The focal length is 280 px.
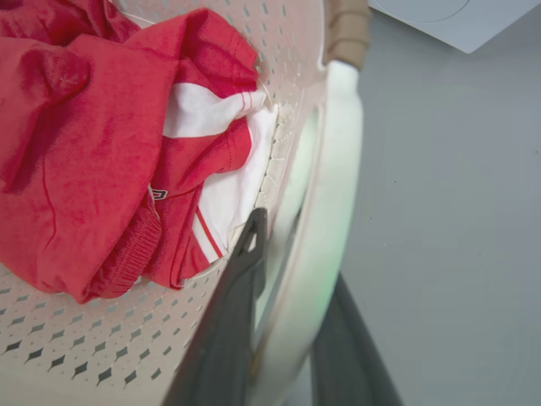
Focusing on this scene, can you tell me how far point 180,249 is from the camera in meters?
0.210

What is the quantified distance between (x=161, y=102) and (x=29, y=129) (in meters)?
0.082

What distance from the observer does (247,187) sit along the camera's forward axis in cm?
21.9

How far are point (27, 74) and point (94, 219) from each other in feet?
0.320

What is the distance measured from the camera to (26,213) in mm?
182

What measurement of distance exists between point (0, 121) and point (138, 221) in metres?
0.100

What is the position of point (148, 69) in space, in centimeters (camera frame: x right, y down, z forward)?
(-8.4, -9.2, 19.0)

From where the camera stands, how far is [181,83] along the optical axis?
20.2 centimetres

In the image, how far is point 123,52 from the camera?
0.191m

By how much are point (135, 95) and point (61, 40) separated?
0.292 ft

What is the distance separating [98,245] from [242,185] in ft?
0.343

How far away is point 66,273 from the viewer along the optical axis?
175mm

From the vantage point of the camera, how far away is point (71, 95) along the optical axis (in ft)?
0.608

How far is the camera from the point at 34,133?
182 mm

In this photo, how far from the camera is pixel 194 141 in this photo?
0.672 feet

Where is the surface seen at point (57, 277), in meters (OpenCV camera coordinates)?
(-0.136, 0.047, 0.177)

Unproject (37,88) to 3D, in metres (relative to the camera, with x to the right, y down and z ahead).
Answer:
(-0.146, -0.071, 0.171)

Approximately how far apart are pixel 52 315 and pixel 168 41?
197mm
